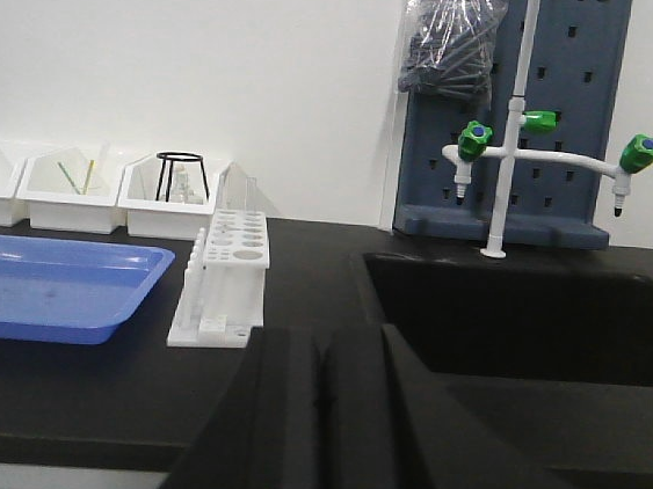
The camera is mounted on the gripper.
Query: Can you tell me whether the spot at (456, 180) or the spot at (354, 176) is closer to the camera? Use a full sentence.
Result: Looking at the spot at (456, 180) and the spot at (354, 176), the camera sits closer to the spot at (456, 180).
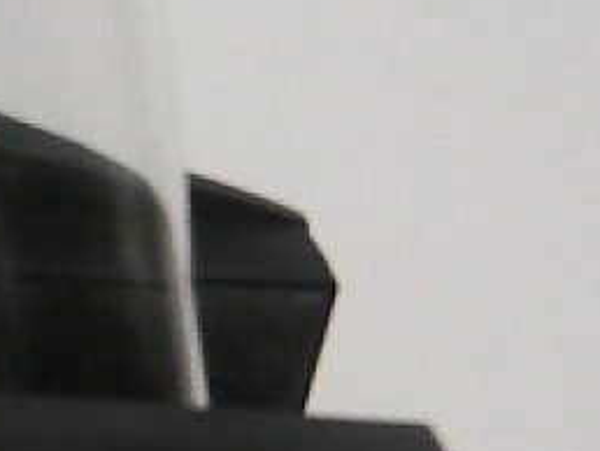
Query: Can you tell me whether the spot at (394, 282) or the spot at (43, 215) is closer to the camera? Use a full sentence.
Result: Looking at the spot at (394, 282) and the spot at (43, 215), the camera sits closer to the spot at (43, 215).
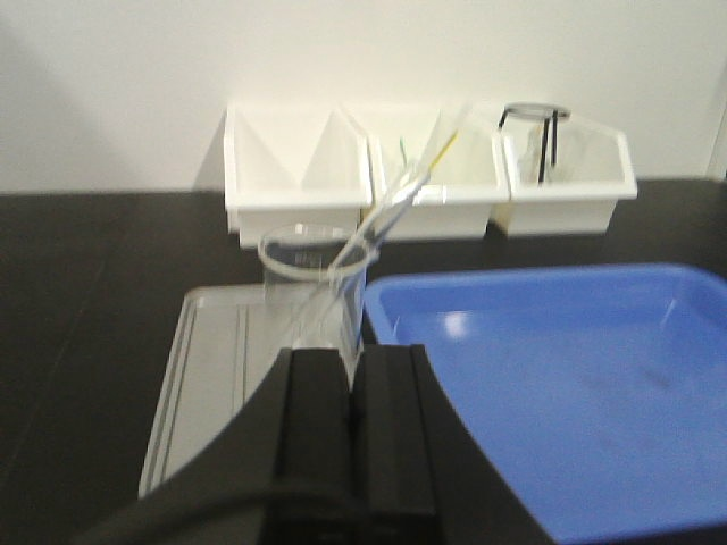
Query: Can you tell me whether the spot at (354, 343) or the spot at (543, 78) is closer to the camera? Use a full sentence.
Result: Looking at the spot at (354, 343) and the spot at (543, 78), the camera sits closer to the spot at (354, 343).
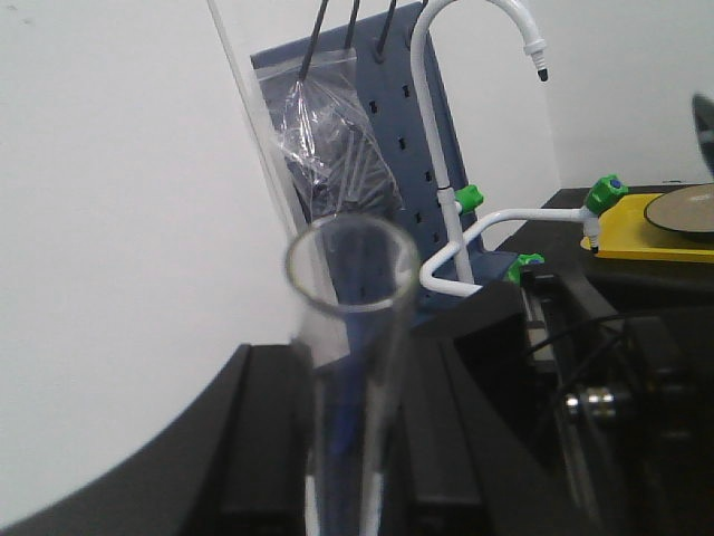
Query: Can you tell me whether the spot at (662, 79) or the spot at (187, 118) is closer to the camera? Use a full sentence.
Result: Looking at the spot at (662, 79) and the spot at (187, 118), the camera sits closer to the spot at (187, 118).
